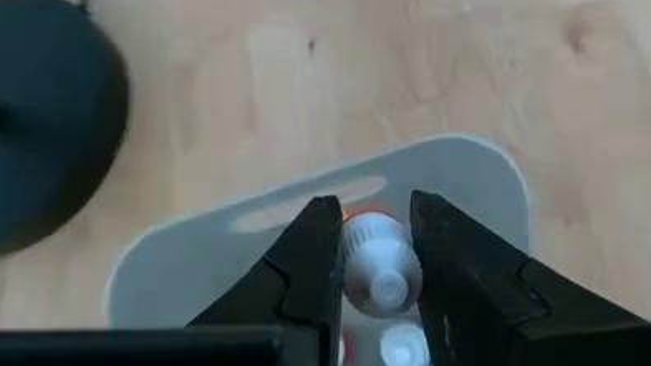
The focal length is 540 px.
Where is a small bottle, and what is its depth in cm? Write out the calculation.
Position in the image: (385, 277)
Endpoints: (380, 212), (384, 316)
Apparent size = √((384 - 380)² + (316 - 212)²) = 104 px
Real size ≈ 1.8 cm
Distance from the camera = focal length · real size / apparent size = 540 · 1.8 / 104 = 9.3 cm
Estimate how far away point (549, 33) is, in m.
0.256
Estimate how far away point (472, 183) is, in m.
0.171
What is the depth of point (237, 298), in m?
0.064
